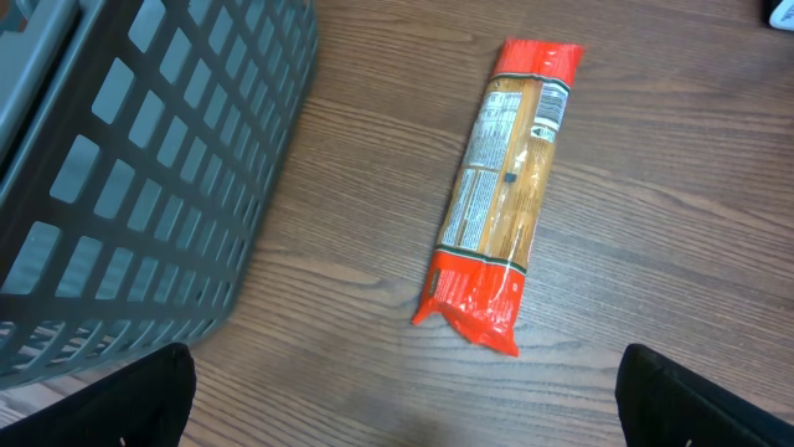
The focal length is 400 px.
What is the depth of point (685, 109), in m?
0.398
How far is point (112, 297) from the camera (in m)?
0.191
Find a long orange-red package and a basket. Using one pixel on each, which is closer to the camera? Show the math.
Long orange-red package: pixel (473, 289), depth ≈ 32.5 cm
Basket: pixel (153, 88), depth ≈ 18.2 cm
Compare the depths: 18.2 < 32.5
Answer: basket
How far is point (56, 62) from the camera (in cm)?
13.1
